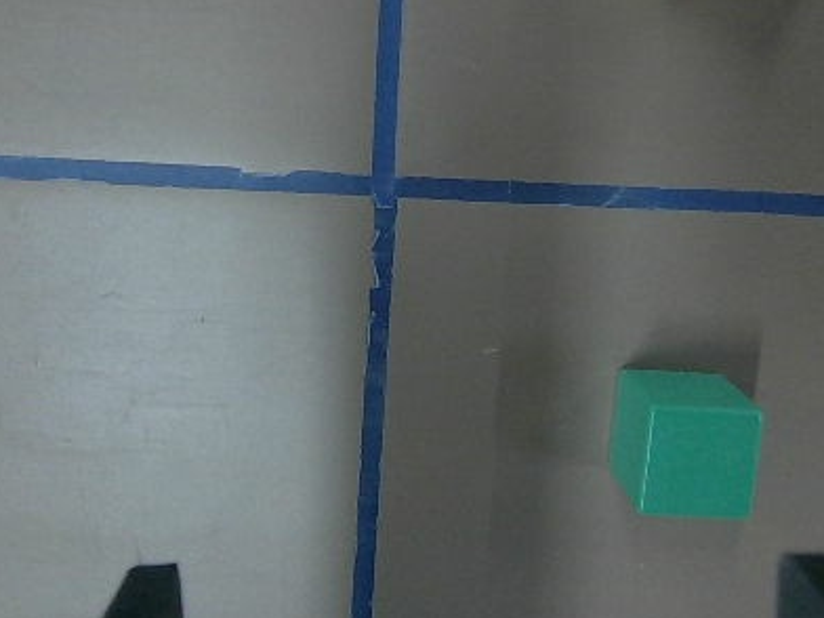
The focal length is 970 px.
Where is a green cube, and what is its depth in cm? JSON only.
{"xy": [688, 444], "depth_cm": 40.8}
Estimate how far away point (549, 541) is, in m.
0.467
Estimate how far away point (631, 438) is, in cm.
42.9
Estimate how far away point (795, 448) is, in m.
0.465
